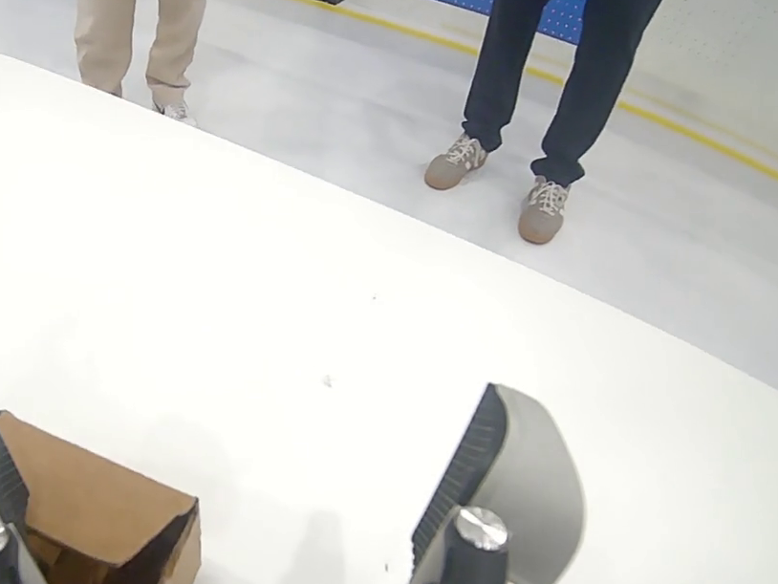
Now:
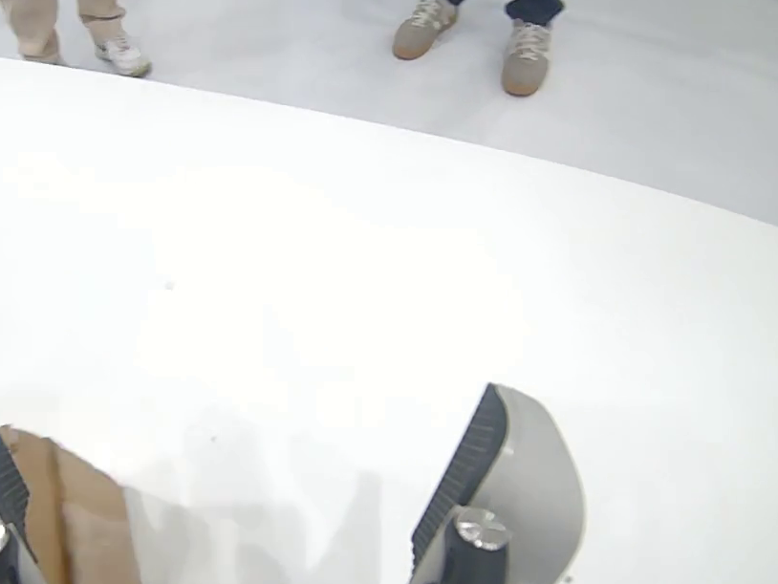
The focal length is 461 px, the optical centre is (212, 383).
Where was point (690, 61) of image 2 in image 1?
[683, 242]
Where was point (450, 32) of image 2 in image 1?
[477, 174]
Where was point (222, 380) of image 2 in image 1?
[392, 499]
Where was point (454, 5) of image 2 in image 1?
[485, 151]
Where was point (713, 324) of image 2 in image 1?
out of view
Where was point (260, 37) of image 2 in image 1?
[306, 138]
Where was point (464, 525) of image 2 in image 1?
on the gripper
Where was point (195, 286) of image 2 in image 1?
[356, 388]
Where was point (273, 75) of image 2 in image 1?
[315, 174]
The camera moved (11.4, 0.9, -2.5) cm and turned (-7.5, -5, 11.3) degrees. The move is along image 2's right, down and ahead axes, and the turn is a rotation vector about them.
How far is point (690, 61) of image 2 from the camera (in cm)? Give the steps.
Match in image 1: (683, 242)
Lens distortion: too large to triangulate
Depth by eye ≈ 120.5 cm
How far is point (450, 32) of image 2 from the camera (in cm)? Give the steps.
Match in image 1: (477, 174)
Lens distortion: too large to triangulate
Depth by eye ≈ 136.9 cm
